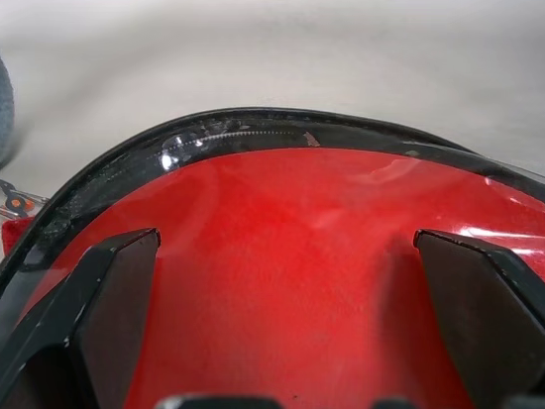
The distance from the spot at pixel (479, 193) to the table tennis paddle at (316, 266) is 58 mm.
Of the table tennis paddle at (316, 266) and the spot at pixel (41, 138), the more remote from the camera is the spot at pixel (41, 138).
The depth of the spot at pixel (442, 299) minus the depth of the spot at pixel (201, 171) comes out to -33 mm.
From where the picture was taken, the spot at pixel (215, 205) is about 118 mm away.
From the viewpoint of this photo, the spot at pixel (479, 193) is 123 mm away.
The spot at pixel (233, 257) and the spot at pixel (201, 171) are 34 mm apart.
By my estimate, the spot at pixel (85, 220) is 114 mm from the camera.
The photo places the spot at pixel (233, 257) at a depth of 108 mm.
